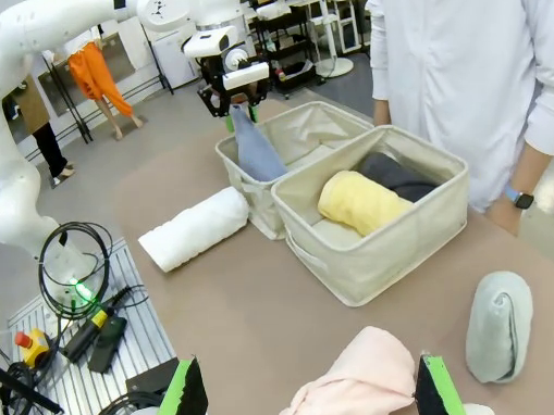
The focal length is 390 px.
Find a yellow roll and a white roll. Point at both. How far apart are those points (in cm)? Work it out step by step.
Yellow roll: pixel (355, 202), depth ~ 68.2 cm
White roll: pixel (206, 224), depth ~ 74.6 cm
Difference across the image ~ 28.3 cm
Depth difference = 74.6 - 68.2 = 6.4 cm
Distance = sqrt(difference across the image**2 + depth difference**2) = sqrt(28.3**2 + 6.4**2) = 29.0 cm
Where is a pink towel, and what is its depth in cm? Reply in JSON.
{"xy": [368, 385], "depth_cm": 45.8}
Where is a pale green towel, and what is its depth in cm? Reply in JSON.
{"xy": [503, 305], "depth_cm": 35.9}
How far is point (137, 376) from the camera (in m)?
0.768
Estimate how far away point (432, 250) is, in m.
0.656
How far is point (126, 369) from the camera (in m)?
0.799
